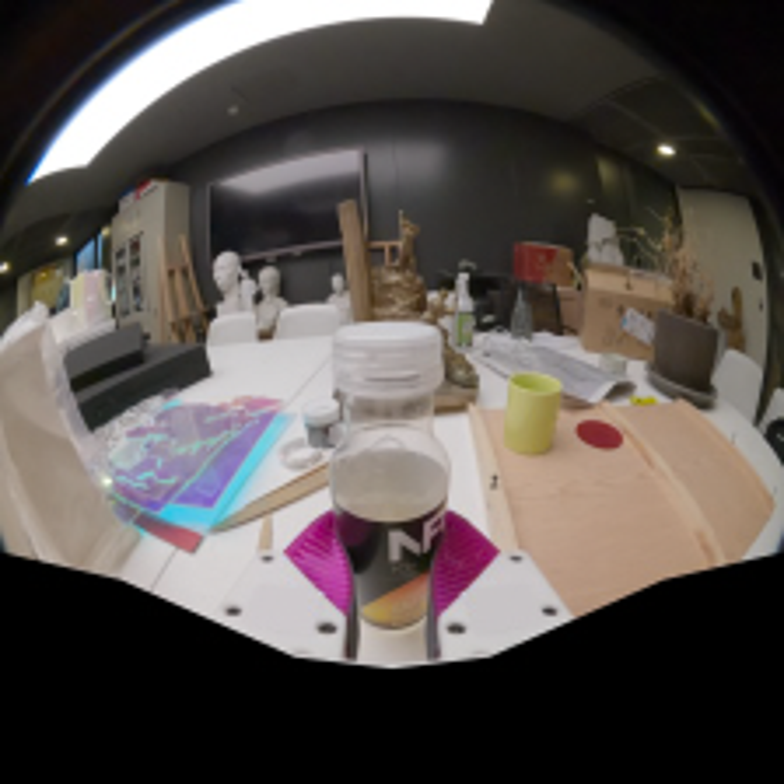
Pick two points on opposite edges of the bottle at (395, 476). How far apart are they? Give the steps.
Actual size ~ 4.0 cm
Opposite edges: (330, 476), (446, 476)
Size in pixels = 446 - 330 = 116 px
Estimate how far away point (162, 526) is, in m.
0.263
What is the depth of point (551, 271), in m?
1.889
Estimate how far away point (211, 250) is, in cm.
221.6
